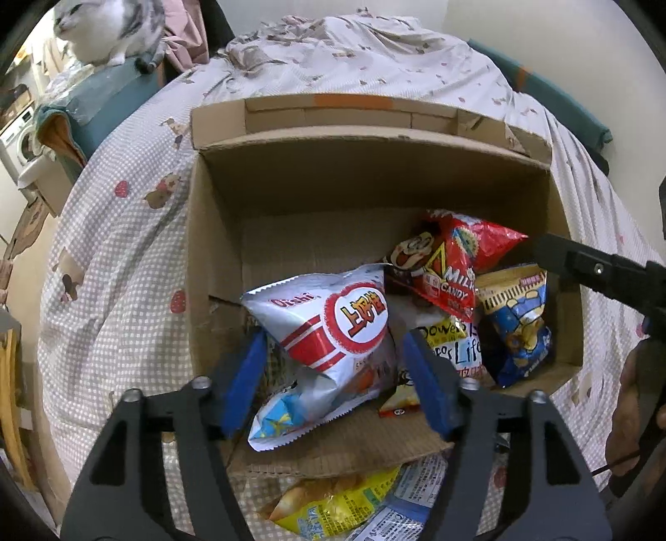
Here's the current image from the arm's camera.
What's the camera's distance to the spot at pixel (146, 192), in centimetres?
23.7 centimetres.
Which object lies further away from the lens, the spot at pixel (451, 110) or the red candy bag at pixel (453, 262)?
The spot at pixel (451, 110).
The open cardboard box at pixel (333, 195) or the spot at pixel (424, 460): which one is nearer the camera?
The spot at pixel (424, 460).
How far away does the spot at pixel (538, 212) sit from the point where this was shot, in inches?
7.1 inches.
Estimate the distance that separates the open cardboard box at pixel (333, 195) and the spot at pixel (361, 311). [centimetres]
10.4 centimetres.
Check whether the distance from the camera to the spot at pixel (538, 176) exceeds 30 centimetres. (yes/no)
No.
